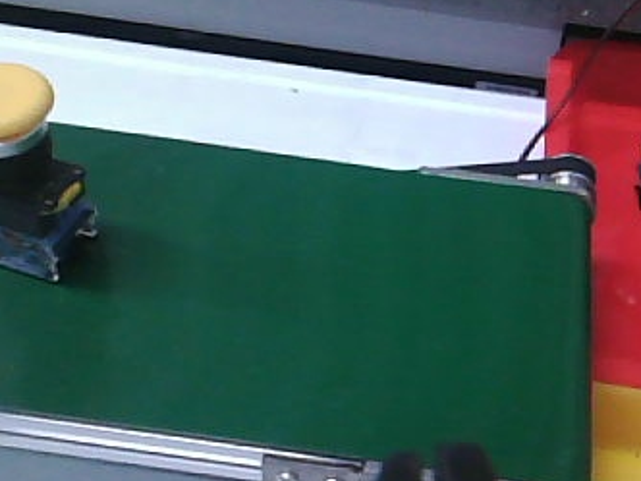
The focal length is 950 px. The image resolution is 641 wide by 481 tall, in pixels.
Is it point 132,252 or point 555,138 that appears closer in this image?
point 132,252

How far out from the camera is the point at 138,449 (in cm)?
33.1

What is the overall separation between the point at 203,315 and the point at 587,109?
0.303 metres

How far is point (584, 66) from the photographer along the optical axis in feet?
1.759

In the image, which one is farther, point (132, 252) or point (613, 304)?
point (613, 304)

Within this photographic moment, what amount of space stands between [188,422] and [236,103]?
0.276 metres

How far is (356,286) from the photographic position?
0.372 m

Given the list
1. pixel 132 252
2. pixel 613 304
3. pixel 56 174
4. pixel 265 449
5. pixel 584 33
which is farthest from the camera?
pixel 584 33

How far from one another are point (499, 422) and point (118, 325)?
143mm

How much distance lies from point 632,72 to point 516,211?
196mm

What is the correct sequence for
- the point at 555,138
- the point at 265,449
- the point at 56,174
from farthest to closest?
the point at 555,138 → the point at 56,174 → the point at 265,449

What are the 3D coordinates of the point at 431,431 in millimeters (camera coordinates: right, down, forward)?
(38, 66, 324)

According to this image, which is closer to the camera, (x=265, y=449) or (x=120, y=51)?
(x=265, y=449)

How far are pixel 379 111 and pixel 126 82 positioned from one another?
0.150m

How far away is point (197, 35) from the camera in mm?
608

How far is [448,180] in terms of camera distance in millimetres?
414

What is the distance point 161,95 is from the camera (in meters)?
0.571

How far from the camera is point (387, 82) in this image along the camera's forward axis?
1.911 ft

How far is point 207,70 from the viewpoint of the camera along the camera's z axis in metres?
0.590

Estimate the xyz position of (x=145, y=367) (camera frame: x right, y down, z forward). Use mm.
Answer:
(-61, 45, 346)

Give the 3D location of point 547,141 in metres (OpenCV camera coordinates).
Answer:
(0.120, -0.052, 0.494)

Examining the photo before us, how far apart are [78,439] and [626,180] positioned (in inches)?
12.86

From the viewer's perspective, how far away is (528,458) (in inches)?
12.42
